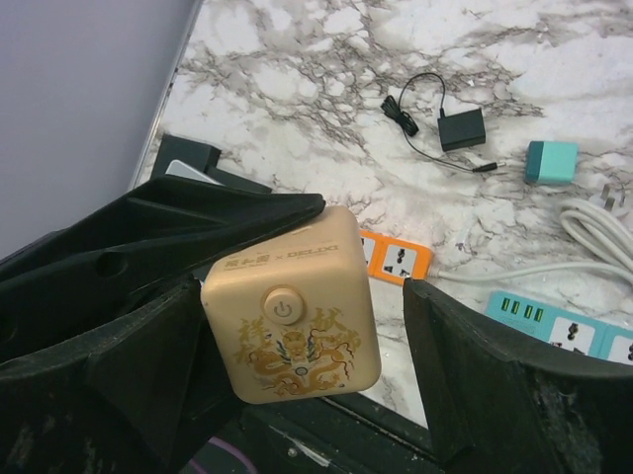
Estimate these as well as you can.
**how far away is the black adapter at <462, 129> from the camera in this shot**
43.5 centimeters.

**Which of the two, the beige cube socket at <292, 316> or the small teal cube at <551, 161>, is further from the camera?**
The small teal cube.

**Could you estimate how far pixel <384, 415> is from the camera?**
46.1 centimeters.

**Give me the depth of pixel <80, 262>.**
13.8 centimeters.

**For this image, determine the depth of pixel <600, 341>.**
36.1 centimeters.

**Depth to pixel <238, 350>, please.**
12.9 centimeters.

